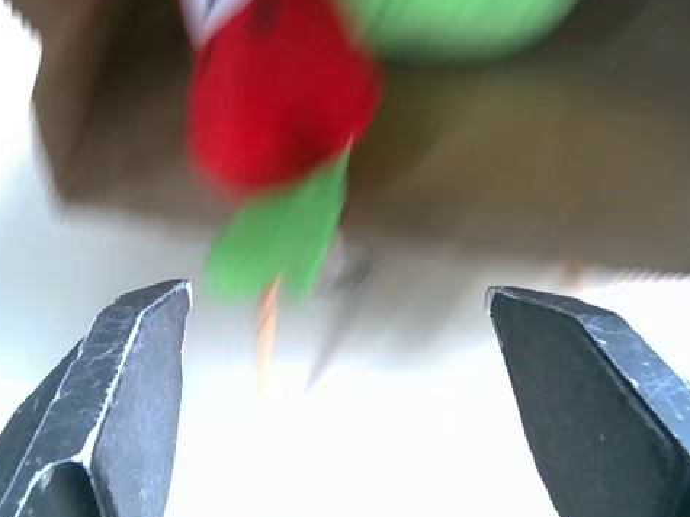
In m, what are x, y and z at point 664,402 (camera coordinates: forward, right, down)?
(0.067, 0.035, 0.016)

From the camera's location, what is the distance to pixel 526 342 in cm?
9.6

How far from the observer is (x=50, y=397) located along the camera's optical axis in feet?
0.20

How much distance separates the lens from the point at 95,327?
7.4 centimetres

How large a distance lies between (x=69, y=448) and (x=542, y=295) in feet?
0.24

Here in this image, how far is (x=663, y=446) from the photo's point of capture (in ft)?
0.21

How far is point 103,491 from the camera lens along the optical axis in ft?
0.19

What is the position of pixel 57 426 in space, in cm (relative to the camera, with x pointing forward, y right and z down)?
(5.9, -3.1, 1.8)

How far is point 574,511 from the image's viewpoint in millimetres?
83

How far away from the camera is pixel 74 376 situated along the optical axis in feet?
0.21

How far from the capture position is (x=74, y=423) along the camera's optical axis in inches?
2.34

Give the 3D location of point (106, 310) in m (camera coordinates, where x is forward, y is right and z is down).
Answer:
(0.078, -0.033, 0.007)

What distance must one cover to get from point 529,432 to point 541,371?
12mm

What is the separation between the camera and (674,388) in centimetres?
6.9
